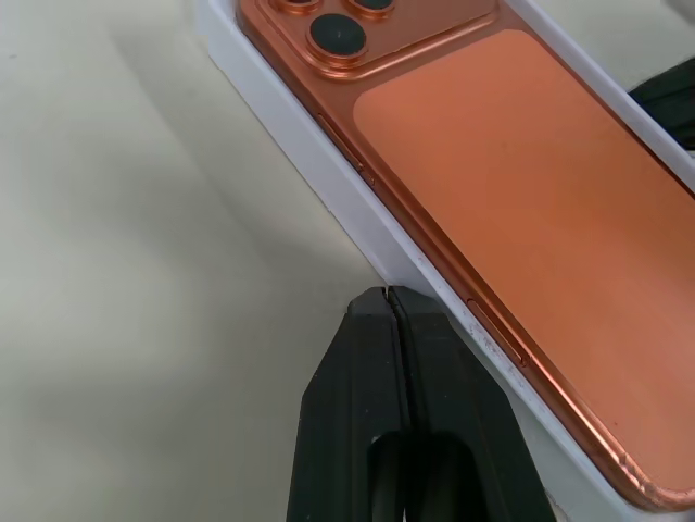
the point at (403, 298) depth (cm) ... 9
distance from the white box located at (325, 174) to the point at (441, 327) (cm) ... 4
camera depth of the white box located at (325, 174) (cm) ... 10
camera-nearest of the point at (441, 327) and the point at (266, 132) ... point at (441, 327)
more distant: the point at (273, 139) or the point at (327, 104) ... point at (273, 139)
spatial distance the point at (403, 298) to the point at (576, 102) (cm) ... 7
the point at (266, 265) depth (from camera) (cm) ... 10
